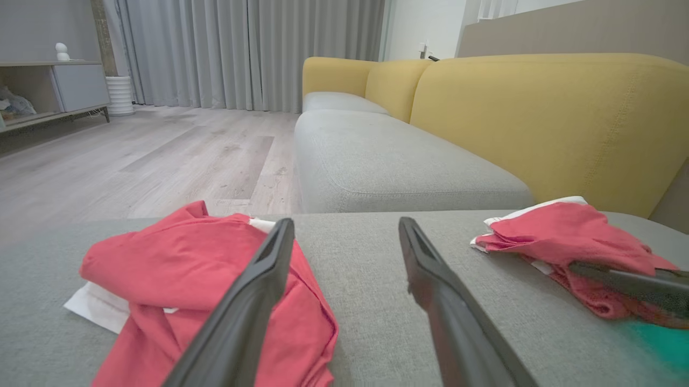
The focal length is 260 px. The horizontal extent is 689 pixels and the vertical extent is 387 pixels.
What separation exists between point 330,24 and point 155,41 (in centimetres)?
199.9

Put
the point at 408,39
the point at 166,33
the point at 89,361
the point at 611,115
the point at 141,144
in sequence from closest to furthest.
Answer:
1. the point at 89,361
2. the point at 611,115
3. the point at 141,144
4. the point at 408,39
5. the point at 166,33

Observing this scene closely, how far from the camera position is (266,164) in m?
1.62

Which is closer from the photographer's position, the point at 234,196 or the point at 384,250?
the point at 384,250

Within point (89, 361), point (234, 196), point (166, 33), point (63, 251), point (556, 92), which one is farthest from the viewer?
point (166, 33)

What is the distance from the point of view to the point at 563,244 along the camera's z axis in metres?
0.23

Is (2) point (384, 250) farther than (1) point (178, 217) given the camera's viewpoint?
Yes

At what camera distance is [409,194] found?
58.3 centimetres

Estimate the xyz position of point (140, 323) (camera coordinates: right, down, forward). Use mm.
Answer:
(-132, 77, 165)

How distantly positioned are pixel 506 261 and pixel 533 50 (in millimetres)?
1257

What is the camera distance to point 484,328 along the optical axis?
0.202ft

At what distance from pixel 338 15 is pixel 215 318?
3.75 meters

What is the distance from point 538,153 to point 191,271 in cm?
85.7

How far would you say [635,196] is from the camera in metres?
0.62

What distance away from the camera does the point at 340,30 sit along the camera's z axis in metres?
3.12

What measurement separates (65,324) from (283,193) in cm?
109.1

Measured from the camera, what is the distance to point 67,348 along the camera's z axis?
0.566ft

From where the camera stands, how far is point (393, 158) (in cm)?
68.8

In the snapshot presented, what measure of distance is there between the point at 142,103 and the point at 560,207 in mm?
4102

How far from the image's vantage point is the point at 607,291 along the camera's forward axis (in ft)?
0.75

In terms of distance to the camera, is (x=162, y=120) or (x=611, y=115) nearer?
(x=611, y=115)

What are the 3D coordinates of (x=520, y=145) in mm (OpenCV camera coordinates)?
(526, -180, 777)

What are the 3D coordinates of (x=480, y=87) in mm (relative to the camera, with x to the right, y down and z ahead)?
(502, -442, 965)
